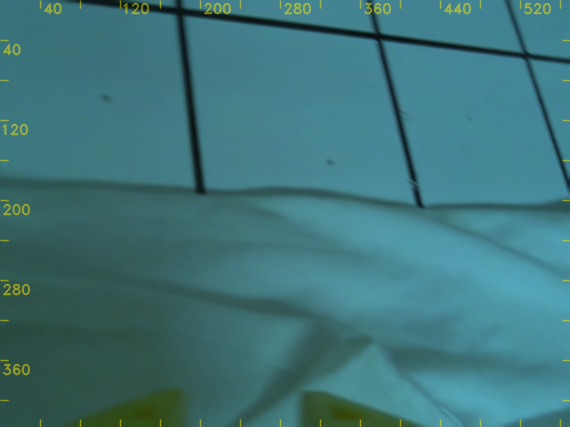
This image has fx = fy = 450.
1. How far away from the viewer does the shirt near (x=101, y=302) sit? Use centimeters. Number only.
14.8
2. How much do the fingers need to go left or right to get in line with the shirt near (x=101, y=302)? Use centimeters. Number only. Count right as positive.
-4.5
